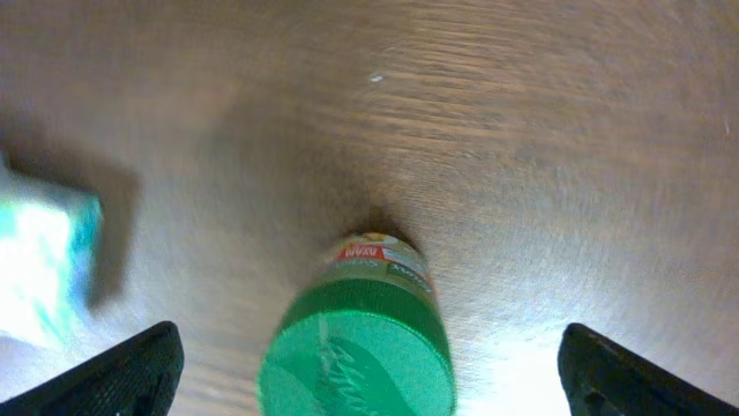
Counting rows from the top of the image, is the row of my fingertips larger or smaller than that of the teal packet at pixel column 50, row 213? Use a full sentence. The row number is larger for the fingertips.
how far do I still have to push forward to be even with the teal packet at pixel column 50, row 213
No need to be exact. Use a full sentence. Ignoring sideways offset, the teal packet is ahead of the fingertips along the gripper's pointing direction by 9 centimeters.
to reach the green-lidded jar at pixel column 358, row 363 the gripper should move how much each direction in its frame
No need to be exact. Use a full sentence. Seen from the gripper's frame, the fingertips reach the green-lidded jar by moving 0 centimeters left, 2 centimeters down and 1 centimeter forward.
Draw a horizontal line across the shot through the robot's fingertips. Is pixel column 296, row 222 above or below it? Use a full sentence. Pixel column 296, row 222 appears above the robot's fingertips in the shot.
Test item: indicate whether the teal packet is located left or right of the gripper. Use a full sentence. To grasp the teal packet, the jaws have to slide left.
